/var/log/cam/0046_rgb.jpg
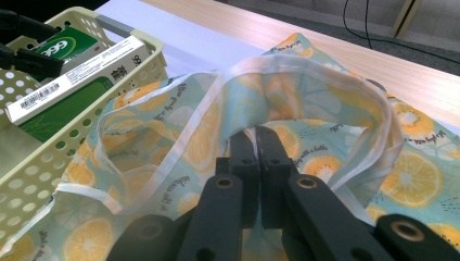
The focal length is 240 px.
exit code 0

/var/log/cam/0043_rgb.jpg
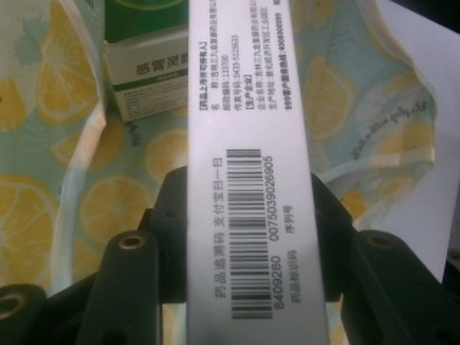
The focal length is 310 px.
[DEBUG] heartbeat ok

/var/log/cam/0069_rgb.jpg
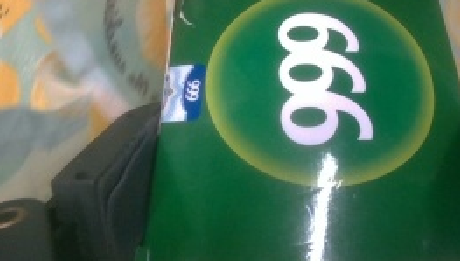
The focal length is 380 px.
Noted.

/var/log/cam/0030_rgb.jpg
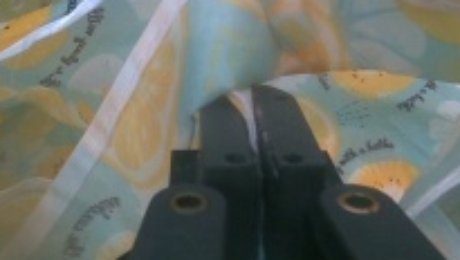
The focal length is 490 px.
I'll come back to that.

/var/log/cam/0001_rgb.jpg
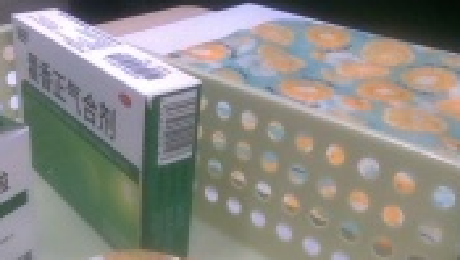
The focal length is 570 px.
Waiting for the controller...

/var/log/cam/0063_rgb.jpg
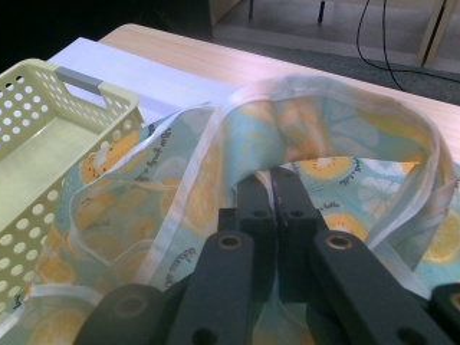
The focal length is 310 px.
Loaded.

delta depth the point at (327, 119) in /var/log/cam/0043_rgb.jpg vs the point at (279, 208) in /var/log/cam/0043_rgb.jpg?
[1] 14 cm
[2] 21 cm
[1]
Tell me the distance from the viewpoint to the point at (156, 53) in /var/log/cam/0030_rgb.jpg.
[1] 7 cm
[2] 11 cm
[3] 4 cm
[2]
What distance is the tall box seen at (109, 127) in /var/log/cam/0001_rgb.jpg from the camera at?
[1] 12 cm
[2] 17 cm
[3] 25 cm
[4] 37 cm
[3]
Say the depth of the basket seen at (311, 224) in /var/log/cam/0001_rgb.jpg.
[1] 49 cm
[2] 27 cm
[2]
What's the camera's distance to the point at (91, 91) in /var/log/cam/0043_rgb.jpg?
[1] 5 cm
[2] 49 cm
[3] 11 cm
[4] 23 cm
[4]
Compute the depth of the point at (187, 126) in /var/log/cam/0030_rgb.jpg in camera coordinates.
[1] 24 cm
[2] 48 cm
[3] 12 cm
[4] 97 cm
[3]
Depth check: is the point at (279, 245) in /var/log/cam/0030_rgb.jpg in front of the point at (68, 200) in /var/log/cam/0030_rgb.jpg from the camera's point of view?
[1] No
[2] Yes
[2]
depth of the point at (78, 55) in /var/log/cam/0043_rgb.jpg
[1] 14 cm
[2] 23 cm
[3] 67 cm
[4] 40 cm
[2]
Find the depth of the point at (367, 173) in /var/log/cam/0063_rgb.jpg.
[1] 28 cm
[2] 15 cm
[1]
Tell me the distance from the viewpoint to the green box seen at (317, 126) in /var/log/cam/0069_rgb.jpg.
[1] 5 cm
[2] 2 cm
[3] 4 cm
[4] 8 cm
[4]
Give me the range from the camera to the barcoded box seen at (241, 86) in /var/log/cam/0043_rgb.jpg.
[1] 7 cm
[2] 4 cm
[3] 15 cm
[1]
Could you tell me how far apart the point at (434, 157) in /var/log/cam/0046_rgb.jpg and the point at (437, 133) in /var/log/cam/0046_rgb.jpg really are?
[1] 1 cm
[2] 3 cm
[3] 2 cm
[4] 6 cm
[2]
